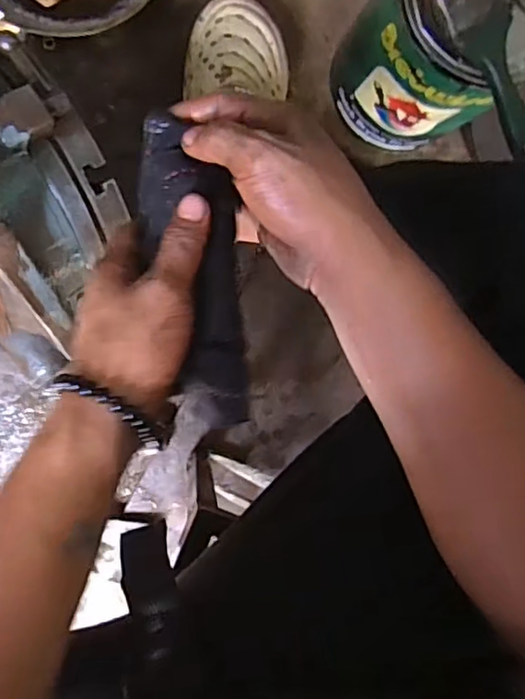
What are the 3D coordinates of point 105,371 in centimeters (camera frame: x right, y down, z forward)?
(-7.1, 1.0, 27.2)

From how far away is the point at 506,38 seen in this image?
0.537 metres

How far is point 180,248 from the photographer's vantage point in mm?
300

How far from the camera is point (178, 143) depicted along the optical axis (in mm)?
323

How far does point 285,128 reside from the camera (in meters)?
0.306

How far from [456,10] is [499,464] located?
418 millimetres

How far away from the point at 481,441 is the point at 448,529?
0.050 metres

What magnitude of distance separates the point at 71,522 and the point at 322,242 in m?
0.172

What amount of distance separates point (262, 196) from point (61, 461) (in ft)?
0.501

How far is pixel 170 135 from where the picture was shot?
0.324 m

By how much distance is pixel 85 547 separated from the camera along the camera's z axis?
0.887ft

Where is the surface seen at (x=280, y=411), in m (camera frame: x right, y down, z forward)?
(0.019, 0.072, 0.714)

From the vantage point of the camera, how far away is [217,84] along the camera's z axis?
61.8 cm

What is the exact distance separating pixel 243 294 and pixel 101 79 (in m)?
0.316

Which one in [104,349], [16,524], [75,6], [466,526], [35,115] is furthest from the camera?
[75,6]

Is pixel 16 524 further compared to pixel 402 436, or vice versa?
pixel 402 436

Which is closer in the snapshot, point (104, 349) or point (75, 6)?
point (104, 349)

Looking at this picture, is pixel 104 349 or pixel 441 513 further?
pixel 441 513

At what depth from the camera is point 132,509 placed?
2.237ft

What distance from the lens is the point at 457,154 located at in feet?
2.570

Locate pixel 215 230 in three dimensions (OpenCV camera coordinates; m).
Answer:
(-0.025, -0.063, 0.317)

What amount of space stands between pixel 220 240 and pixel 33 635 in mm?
200

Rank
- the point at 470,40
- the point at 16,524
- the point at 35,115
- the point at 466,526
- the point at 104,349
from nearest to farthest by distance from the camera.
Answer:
1. the point at 16,524
2. the point at 104,349
3. the point at 466,526
4. the point at 35,115
5. the point at 470,40
